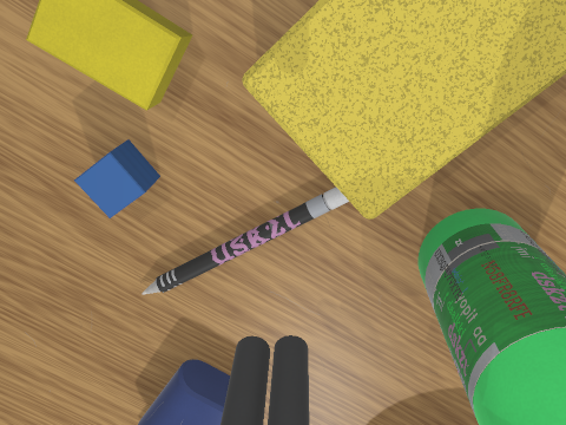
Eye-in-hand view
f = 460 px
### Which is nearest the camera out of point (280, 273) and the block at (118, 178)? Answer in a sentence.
Pretty sure it's the block at (118, 178).

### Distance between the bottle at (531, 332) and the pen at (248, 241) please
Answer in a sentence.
That's roughly 11.1 cm.

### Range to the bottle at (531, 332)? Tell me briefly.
Roughly 12.0 cm from the viewpoint.

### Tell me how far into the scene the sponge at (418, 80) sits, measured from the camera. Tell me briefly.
Roughly 13.2 cm.

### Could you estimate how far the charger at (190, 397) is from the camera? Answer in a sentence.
Its depth is about 21.1 cm.

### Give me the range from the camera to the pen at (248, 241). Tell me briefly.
19.4 cm.

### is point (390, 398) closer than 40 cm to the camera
yes

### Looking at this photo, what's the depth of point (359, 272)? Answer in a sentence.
The depth is 20.5 cm.

